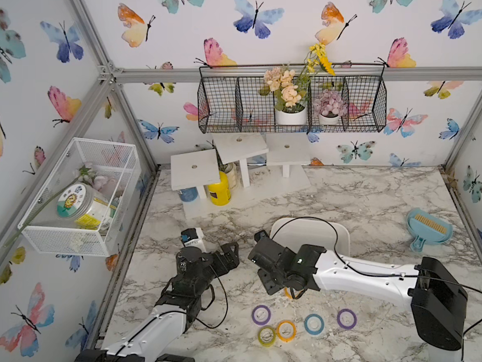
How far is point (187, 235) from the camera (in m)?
0.783
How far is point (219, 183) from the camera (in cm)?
99.8
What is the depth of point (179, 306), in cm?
62.3
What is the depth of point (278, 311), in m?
0.879
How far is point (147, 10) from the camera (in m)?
0.838
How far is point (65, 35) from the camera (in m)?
0.800
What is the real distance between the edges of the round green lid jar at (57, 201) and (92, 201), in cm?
8.3
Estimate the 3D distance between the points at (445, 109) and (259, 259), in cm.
85.2
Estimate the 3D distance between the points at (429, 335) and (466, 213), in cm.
80.7
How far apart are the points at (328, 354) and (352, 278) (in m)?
0.385
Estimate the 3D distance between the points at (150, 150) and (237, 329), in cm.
75.9
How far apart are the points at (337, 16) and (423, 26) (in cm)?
24.5
